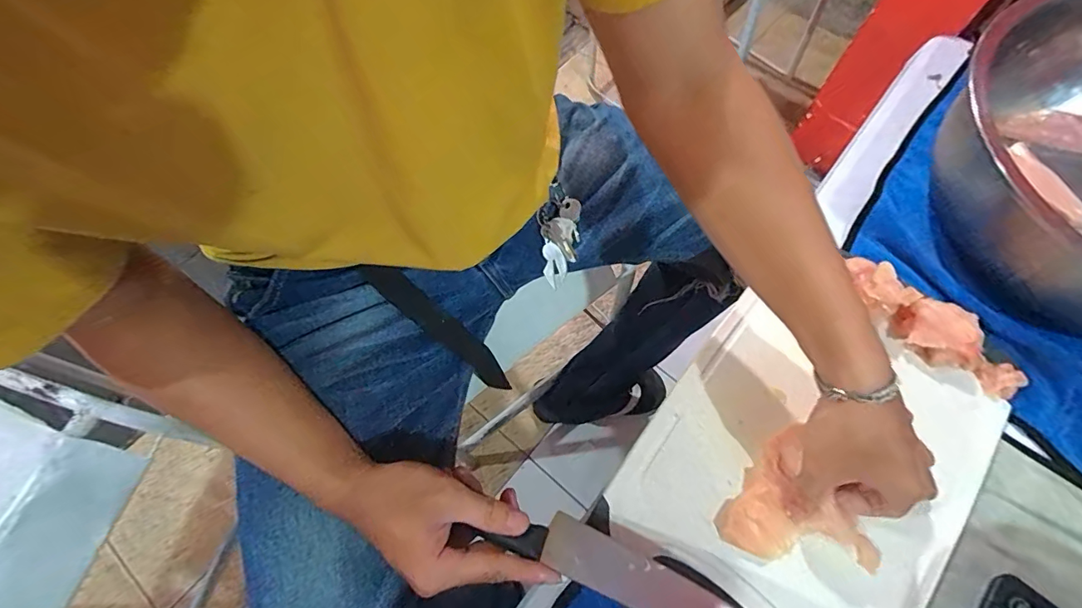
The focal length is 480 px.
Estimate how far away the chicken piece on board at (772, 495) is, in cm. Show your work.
Edge pixels: (778, 433), (872, 573)
Real span ≈ 13.3 cm
Span in pixels = √((872 − 778)² + (573 − 433)²) = 169 px
Depth = focal length × real span ÷ span in pixels = 480 × 13.3 ÷ 169 = 37.8 cm
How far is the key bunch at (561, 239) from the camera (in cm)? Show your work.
Edge pixels: (559, 181), (552, 287)
Real span ≈ 10.7 cm
Span in pixels = √((559 − 552)² + (287 − 181)²) = 106 px
Depth = focal length × real span ÷ span in pixels = 480 × 10.7 ÷ 106 = 48.5 cm
